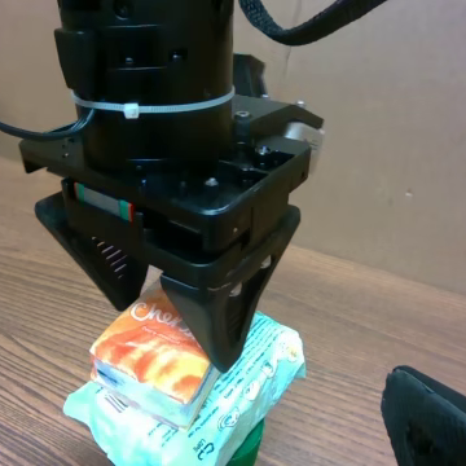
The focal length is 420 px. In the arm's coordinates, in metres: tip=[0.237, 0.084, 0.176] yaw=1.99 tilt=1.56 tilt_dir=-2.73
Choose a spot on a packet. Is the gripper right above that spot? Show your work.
Packet: at (137, 440)
Where the gripper would land: below the picture
Offset right in the picture ≈ -0.008 m
Offset up in the picture ≈ 0.056 m
Picture right, in the arm's axes = (cos(yaw), sin(yaw)) = (cos(1.99), sin(1.99)) = (-0.407, 0.913)
Picture up, in the arm's axes = (-sin(yaw), cos(yaw)) = (-0.913, -0.407)
Move = offset right * picture right + offset up * picture up = -0.008 * (-0.407, 0.913) + 0.056 * (-0.913, -0.407) = (-0.048, -0.030) m
Target = tip + move = (0.237, 0.084) + (-0.048, -0.030) = (0.189, 0.054) m
Distance to move = sqrt((-0.048)^2 + (-0.030)^2) = 0.057 m
Lined up (within 0.02 m)? 0.057 >= 0.02, so no
